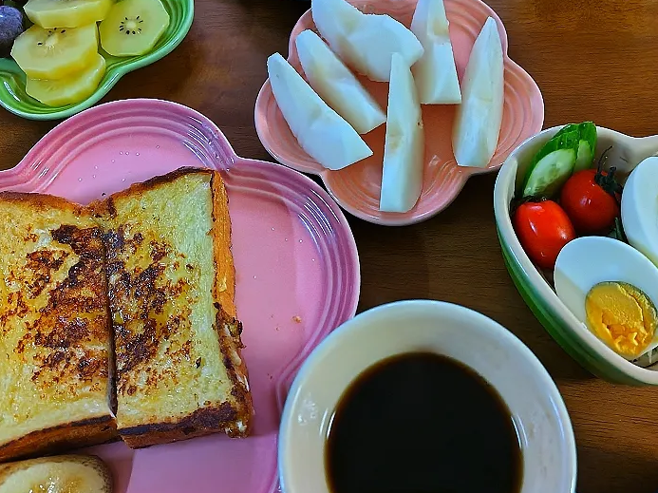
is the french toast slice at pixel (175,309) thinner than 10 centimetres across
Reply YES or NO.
YES
